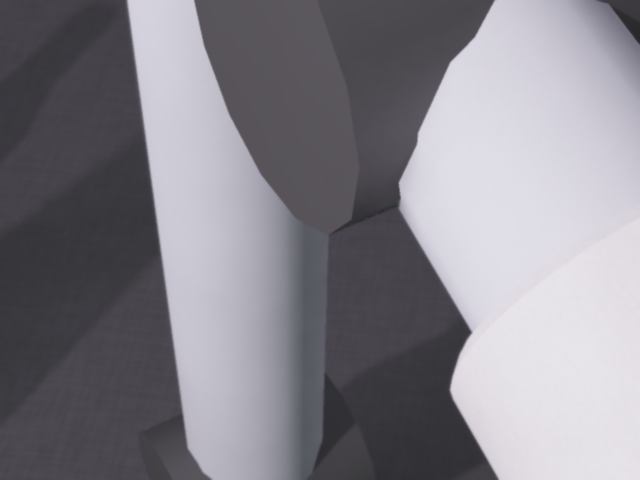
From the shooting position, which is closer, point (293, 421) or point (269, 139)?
point (269, 139)

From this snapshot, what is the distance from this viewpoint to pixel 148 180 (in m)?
0.82

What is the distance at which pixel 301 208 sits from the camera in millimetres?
250

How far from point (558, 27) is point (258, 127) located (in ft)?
0.23

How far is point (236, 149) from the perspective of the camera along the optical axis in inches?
12.98

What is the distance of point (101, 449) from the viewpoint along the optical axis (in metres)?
0.67

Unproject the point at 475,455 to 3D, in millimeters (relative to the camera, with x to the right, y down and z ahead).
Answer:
(83, 115, 658)

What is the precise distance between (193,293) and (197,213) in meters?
0.04

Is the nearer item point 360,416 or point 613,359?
point 613,359

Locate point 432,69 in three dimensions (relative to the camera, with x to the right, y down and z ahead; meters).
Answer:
(0.019, -0.029, 0.212)

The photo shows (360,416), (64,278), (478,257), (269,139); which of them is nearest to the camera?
(478,257)

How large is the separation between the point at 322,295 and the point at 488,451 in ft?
0.68

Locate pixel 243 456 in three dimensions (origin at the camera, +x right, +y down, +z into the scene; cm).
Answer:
(-2.8, 8.0, 45.7)

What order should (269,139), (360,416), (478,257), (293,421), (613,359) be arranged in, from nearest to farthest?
(613,359) < (478,257) < (269,139) < (293,421) < (360,416)

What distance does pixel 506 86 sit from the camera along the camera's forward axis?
0.685ft

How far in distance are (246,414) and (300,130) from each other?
0.22 m

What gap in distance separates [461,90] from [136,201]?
2.010ft

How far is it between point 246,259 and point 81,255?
428 mm

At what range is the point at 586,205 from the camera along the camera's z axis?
198 millimetres

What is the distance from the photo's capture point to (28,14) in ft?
3.16

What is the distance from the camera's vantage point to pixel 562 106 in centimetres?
20.5

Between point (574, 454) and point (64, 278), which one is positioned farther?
point (64, 278)

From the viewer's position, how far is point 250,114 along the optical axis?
0.843 feet
